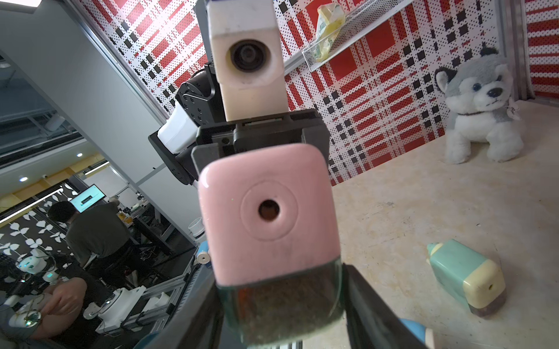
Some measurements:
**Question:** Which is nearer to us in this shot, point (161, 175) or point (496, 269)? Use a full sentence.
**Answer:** Between point (161, 175) and point (496, 269), the one that comes first in depth is point (496, 269).

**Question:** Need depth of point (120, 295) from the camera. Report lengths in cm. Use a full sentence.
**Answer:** The camera's distance to point (120, 295) comes out to 84.3 centimetres.

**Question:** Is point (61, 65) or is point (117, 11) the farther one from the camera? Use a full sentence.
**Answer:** When point (61, 65) and point (117, 11) are compared by camera distance, the farther is point (61, 65).

